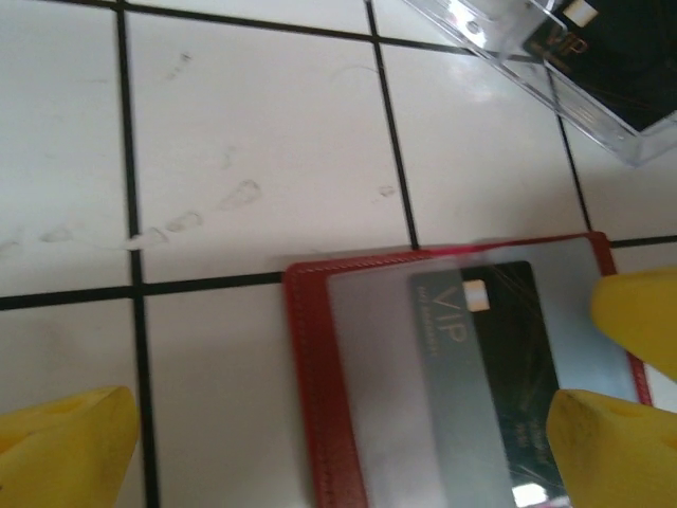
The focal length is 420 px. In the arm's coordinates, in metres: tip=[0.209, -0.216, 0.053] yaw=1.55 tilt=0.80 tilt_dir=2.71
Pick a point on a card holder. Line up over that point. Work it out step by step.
Card holder: pixel (318, 403)
Where the gripper would land: (288, 396)
Gap right in the image ≈ 0.008 m
Gap up in the image ≈ -0.002 m
Image right, in the arm's axes = (cos(yaw), sin(yaw)) = (cos(1.55), sin(1.55)) = (0.021, 1.000)
Image up, in the arm's axes = (-sin(yaw), cos(yaw)) = (-1.000, 0.021)
Move = gap right × image right + gap up × image up = 0.008 × (0.021, 1.000) + (-0.002) × (-1.000, 0.021) = (0.002, 0.008) m
New position = tip + move = (0.209, -0.216) + (0.002, 0.008) = (0.211, -0.208) m
Length of the move = √(0.002² + 0.008²) = 0.008 m
Lined up before moving (within 0.02 m)? 0.008 < 0.02, so yes
